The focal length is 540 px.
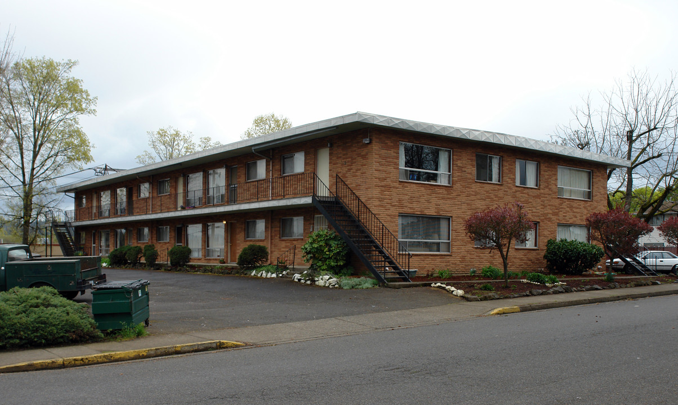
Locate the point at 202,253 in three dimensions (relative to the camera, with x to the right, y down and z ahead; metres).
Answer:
(-7.17, 2.67, 28.22)

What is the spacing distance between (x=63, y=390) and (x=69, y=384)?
31cm

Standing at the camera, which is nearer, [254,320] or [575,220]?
[254,320]

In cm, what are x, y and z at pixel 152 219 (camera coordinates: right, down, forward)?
(-1075, 99, 3108)

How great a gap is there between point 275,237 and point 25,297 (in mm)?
14870

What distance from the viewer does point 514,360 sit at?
7.54m

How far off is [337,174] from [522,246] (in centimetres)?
922

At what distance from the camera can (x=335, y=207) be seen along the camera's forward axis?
20.0 m

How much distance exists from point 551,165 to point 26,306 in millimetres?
22255

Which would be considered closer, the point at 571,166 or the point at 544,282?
the point at 544,282

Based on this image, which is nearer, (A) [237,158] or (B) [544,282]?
(B) [544,282]

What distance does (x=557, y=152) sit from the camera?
24.2 meters

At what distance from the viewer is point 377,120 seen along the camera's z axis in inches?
749

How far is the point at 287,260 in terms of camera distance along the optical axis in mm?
22906

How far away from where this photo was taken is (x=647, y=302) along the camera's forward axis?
15.4 meters

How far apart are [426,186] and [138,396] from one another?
636 inches

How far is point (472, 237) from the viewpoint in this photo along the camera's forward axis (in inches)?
690

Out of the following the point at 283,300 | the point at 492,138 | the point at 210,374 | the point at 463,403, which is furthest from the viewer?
the point at 492,138

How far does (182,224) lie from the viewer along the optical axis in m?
29.9

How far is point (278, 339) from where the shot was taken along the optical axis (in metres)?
9.91

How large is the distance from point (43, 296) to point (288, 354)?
4534 millimetres

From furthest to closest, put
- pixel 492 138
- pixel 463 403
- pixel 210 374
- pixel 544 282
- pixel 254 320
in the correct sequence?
pixel 492 138
pixel 544 282
pixel 254 320
pixel 210 374
pixel 463 403

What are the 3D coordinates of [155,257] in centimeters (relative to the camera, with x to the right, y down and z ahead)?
(-974, 291, 2859)
